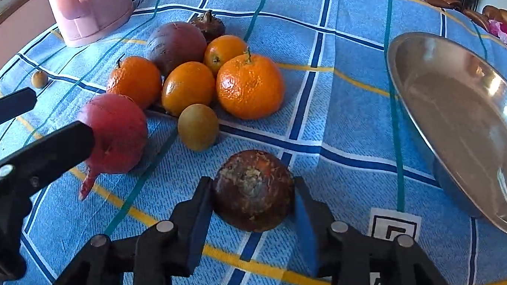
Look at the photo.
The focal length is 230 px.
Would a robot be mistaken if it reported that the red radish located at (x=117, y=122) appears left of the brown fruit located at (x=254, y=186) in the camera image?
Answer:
no
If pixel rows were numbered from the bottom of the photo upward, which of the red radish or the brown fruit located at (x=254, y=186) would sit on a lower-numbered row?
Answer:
the brown fruit
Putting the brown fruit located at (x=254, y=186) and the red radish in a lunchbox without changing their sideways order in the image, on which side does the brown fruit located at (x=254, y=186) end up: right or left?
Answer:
right
